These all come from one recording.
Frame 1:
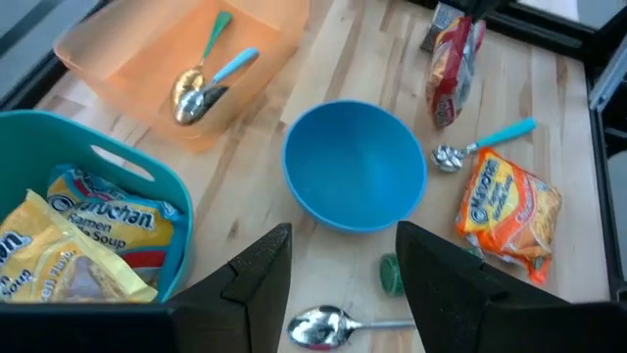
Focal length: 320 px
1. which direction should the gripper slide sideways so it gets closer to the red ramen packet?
right
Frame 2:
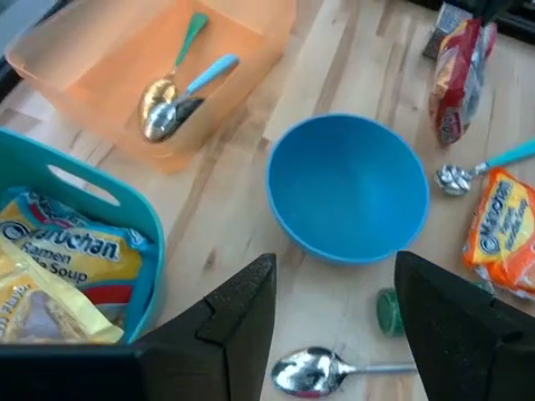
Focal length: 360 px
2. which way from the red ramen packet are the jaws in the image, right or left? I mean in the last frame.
left
